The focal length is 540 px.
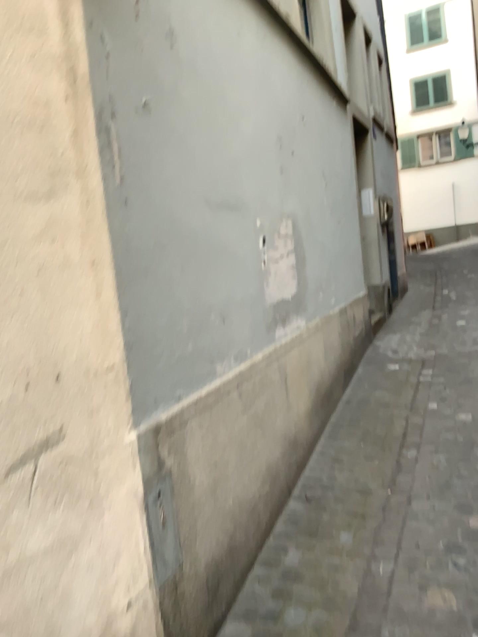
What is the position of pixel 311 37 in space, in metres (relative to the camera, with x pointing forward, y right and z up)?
(3.89, 0.52, 2.03)

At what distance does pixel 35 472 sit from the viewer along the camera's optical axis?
1129mm

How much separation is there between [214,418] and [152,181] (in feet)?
2.84

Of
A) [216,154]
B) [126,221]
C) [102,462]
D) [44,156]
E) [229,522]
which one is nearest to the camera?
[44,156]

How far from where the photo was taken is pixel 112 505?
1.36 m

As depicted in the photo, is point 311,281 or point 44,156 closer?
point 44,156

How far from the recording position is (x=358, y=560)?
217cm

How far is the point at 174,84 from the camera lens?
6.09ft

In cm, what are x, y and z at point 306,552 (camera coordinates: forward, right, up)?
(224, 28, -99)

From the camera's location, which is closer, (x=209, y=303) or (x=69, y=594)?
(x=69, y=594)

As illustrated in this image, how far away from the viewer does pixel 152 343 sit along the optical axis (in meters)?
1.61

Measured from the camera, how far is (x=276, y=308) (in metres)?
2.77

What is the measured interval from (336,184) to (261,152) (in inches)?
75.5

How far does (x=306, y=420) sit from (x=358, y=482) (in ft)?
1.64

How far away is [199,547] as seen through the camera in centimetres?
177

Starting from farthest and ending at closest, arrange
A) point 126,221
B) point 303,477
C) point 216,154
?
point 303,477
point 216,154
point 126,221

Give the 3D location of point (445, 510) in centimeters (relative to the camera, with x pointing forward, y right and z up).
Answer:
(243, 93, -88)

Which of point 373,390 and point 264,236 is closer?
point 264,236

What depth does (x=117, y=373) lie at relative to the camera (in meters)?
1.41

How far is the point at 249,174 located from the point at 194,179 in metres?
0.62

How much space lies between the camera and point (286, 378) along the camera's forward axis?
9.27 feet

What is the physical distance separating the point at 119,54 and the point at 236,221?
92cm

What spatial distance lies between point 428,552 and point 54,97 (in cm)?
209
